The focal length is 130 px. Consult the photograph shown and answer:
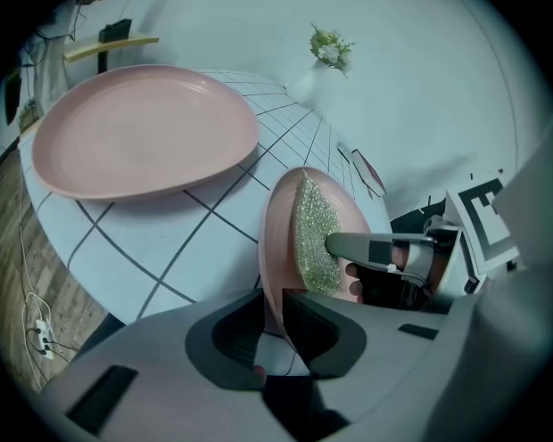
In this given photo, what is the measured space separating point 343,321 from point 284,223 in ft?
0.36

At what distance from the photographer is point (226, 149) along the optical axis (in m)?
0.14

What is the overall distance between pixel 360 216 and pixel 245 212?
0.709ft

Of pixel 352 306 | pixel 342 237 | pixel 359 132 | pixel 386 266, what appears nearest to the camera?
pixel 352 306

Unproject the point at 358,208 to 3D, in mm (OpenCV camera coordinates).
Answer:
(154, -25, 231)

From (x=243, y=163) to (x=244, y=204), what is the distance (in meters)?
0.06

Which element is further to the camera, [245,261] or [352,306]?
[245,261]

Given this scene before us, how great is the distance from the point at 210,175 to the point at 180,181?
0.02 meters

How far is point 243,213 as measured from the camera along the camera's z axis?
0.13 m

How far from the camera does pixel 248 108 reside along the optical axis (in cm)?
15.3

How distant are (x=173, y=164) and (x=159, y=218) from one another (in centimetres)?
5.2

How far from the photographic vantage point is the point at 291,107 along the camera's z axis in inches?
15.25

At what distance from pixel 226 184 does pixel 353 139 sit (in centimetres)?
93.7

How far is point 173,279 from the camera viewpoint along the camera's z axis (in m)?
0.07

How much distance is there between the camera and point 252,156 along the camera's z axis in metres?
0.17

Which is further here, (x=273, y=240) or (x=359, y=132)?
(x=359, y=132)

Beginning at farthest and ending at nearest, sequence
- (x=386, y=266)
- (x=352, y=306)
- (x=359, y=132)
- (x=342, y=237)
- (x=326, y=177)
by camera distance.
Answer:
(x=359, y=132), (x=326, y=177), (x=342, y=237), (x=386, y=266), (x=352, y=306)

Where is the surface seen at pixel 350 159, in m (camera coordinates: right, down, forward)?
(0.300, -0.251, 0.485)

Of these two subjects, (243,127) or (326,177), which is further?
(326,177)

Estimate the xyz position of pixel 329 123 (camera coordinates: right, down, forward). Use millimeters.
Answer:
(330, -609, 702)

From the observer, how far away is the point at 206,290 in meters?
0.09

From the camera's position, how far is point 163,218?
8.5 cm

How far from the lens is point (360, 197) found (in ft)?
1.30
